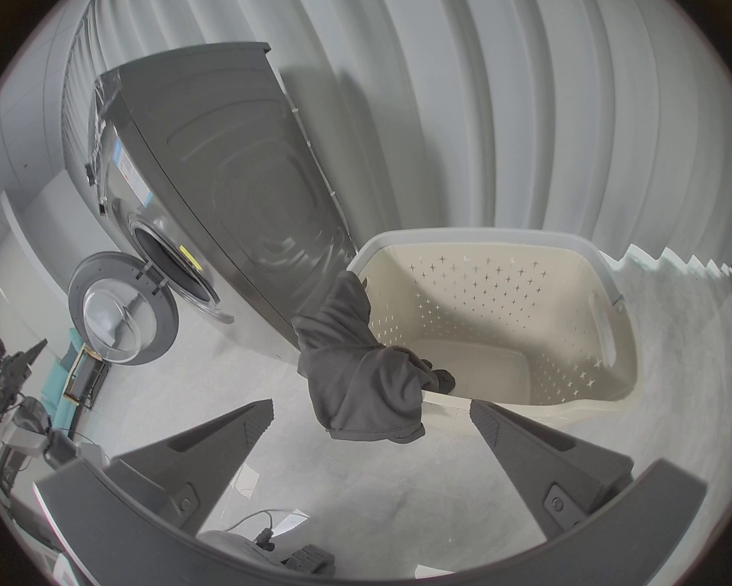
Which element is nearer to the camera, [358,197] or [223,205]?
[223,205]

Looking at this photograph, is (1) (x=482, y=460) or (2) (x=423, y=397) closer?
(2) (x=423, y=397)

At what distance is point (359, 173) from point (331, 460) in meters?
0.880

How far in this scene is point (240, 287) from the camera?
0.348 m

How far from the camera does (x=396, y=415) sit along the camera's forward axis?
0.207 m

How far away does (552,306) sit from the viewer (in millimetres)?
308

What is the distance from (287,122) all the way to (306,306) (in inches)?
17.89

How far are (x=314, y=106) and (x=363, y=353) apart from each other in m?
0.711

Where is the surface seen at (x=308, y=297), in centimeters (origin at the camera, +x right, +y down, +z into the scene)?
(-14.4, 1.1, 51.0)

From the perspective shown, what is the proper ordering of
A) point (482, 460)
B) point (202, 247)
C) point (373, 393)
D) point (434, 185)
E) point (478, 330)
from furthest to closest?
point (434, 185)
point (478, 330)
point (482, 460)
point (202, 247)
point (373, 393)

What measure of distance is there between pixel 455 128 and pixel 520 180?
0.801 ft

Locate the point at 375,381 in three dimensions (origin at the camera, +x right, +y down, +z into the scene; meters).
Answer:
(0.010, 0.091, 0.204)

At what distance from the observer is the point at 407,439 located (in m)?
0.236

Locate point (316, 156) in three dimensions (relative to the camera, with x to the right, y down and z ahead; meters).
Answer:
(-0.152, -0.425, 0.572)

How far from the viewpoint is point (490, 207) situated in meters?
0.610

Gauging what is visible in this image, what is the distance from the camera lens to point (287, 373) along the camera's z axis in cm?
67.1

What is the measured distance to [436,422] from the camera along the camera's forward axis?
1.222 ft

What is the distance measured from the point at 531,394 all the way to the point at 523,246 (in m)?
0.357

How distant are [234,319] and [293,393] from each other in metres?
0.298

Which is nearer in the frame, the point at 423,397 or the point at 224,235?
the point at 423,397

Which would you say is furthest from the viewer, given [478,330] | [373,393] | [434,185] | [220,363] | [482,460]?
[220,363]

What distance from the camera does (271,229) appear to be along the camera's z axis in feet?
1.320

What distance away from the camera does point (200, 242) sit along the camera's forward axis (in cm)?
27.5
